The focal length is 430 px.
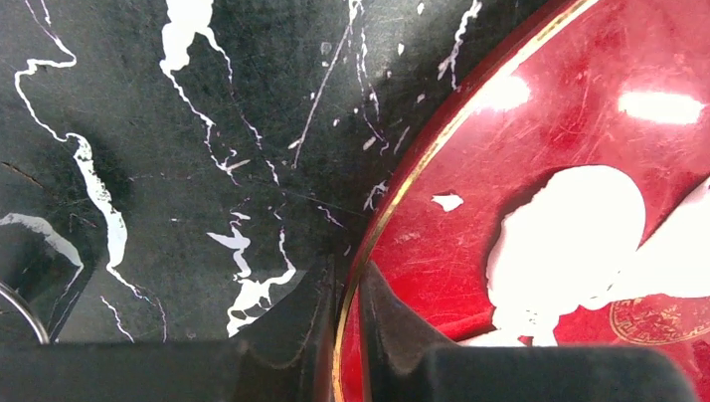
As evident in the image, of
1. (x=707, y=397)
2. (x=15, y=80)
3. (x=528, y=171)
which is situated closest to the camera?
(x=15, y=80)

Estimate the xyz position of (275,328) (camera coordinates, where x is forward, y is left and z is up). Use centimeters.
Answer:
(8.4, 1.6, -2.5)

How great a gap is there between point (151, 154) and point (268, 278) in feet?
0.19

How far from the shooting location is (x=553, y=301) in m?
0.17

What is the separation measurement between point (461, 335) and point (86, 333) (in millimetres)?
147

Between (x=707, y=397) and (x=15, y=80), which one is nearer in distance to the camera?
(x=15, y=80)

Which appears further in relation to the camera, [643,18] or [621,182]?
[621,182]

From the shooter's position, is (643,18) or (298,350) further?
(643,18)

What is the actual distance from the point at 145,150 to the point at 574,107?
123 millimetres

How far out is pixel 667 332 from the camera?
0.629ft

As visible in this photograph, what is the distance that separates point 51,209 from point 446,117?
119 mm

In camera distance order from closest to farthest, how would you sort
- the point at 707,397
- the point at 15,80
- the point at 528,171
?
the point at 15,80 → the point at 528,171 → the point at 707,397

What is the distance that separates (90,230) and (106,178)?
21mm

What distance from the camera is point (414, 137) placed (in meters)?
0.13

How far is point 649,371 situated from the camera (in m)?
0.03

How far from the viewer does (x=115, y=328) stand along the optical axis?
0.522 feet

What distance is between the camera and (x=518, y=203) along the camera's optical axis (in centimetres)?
14.2

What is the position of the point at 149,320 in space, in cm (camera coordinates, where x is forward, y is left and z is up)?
(15.8, 7.7, -4.5)

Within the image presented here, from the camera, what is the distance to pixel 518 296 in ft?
0.54

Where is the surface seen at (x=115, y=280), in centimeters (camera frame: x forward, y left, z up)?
(14.6, 8.2, -2.7)

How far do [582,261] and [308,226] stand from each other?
102 mm

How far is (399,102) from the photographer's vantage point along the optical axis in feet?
0.40

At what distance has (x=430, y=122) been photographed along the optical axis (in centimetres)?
12.3
